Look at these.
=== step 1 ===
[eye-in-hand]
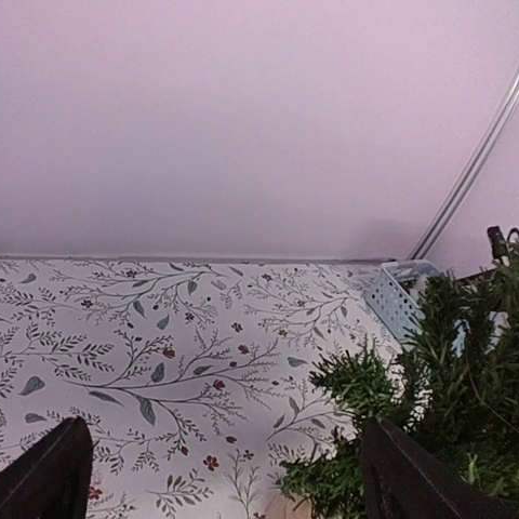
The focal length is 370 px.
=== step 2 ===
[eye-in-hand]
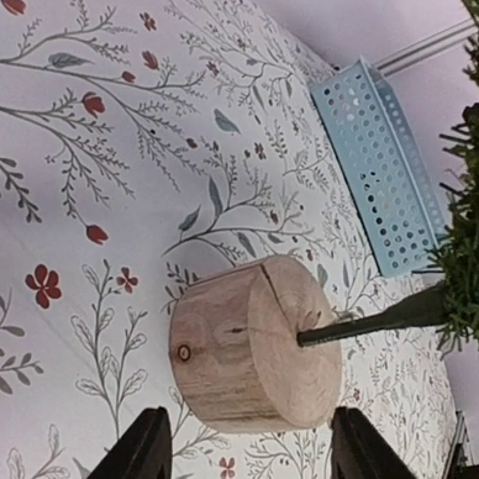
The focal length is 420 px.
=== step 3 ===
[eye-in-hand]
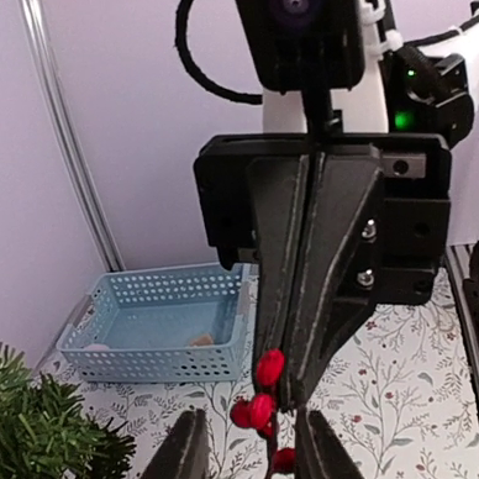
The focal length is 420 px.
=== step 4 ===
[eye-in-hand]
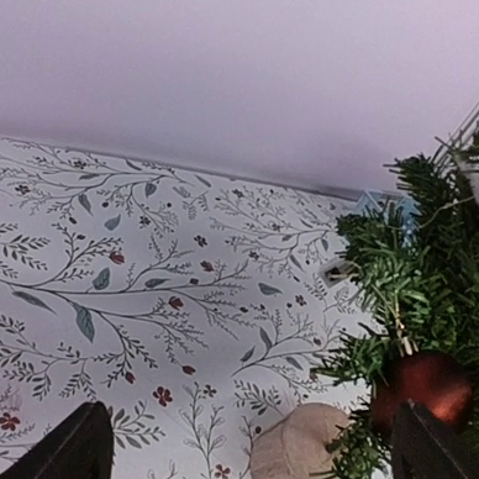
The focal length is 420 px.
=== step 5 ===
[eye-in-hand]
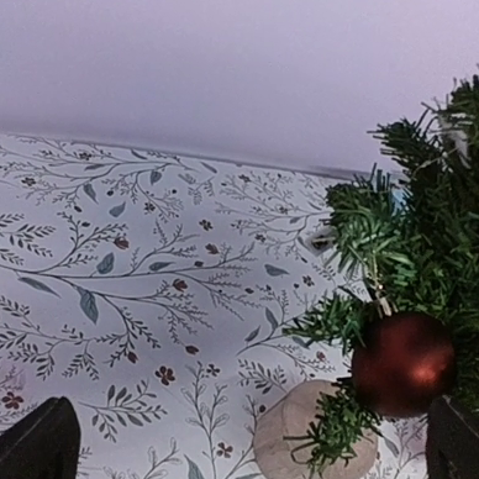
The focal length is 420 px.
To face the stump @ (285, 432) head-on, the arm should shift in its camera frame down.
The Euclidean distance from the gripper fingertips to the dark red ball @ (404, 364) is 8 centimeters.
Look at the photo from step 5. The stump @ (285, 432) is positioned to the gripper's right.
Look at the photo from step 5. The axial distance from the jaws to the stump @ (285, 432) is 12 centimeters.
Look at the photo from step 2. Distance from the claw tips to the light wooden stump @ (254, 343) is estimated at 8 centimeters.
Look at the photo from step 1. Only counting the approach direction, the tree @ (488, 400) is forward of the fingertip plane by 5 centimeters.
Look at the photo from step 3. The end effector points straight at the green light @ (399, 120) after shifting 9 centimeters to the right and 3 centimeters up.
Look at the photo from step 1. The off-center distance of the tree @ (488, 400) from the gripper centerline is 15 centimeters to the right.
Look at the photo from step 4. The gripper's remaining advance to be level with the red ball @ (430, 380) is 5 centimeters.
